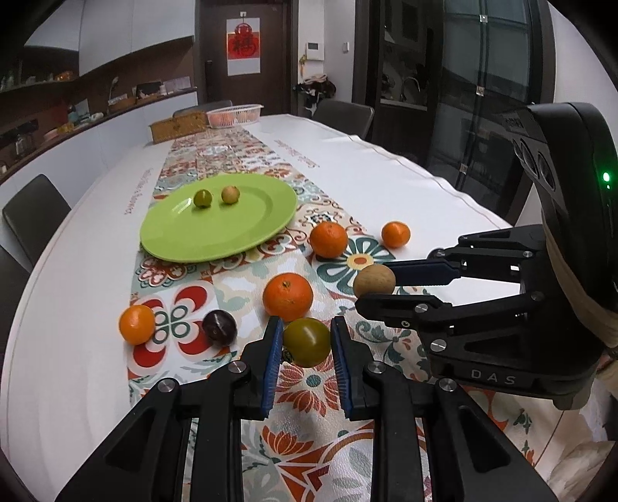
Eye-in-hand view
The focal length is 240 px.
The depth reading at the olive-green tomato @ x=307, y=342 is 117 millimeters.
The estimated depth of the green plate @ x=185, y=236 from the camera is 271 millimeters.
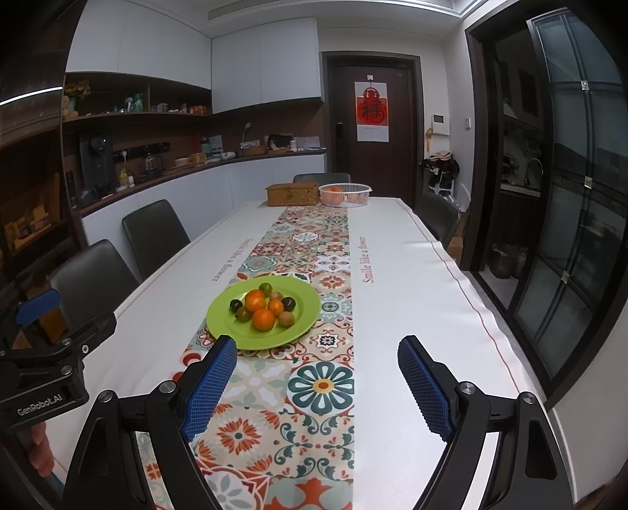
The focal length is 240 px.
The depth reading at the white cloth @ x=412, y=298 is 472 millimeters.
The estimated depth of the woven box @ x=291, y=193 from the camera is 1148 millimeters.
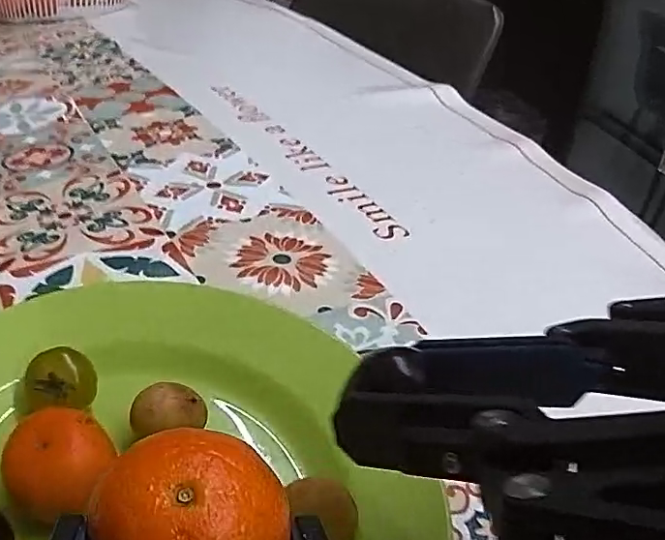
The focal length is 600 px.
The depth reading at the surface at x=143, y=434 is 194 millimeters.
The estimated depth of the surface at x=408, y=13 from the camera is 708 millimeters.
